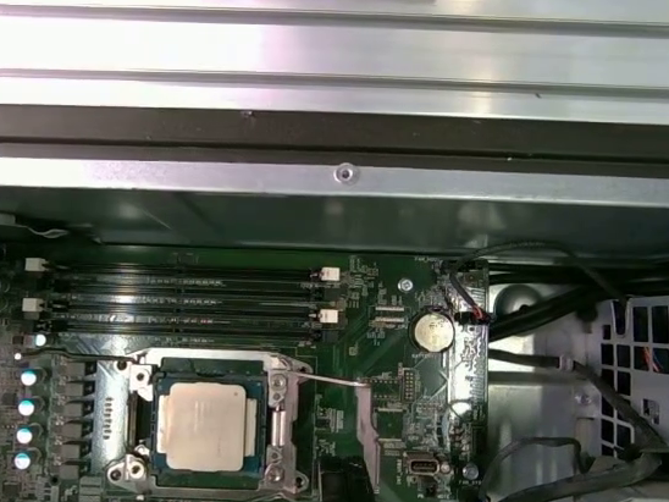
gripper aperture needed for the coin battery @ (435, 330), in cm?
The coin battery @ (435, 330): about 2.2 centimeters.

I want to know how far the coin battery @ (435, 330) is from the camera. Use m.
0.247 meters from the camera.

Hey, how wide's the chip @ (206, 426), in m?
Probably around 0.043 meters.

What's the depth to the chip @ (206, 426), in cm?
Roughly 24.0 centimeters from the viewpoint.

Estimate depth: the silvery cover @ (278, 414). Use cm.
Roughly 24.0 centimeters from the viewpoint.

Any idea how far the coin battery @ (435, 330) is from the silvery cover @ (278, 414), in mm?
Roughly 90 millimeters.

